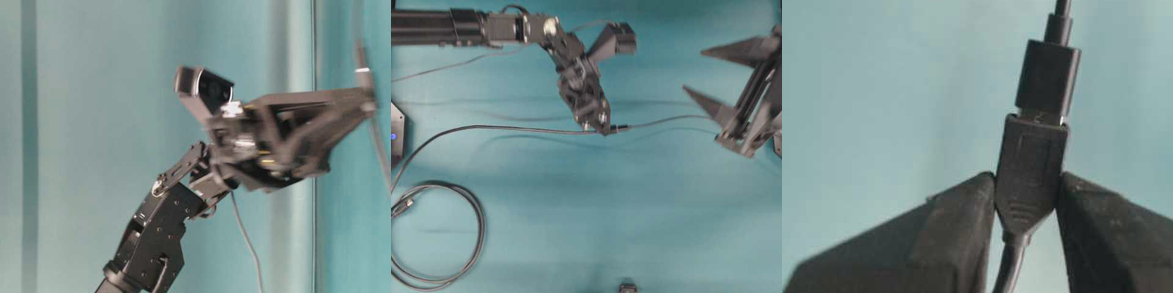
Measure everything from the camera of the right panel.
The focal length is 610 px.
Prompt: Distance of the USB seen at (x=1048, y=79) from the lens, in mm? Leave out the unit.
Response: 154

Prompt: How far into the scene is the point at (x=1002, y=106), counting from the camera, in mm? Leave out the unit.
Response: 263

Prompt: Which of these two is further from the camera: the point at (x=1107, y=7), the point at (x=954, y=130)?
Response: point at (x=1107, y=7)

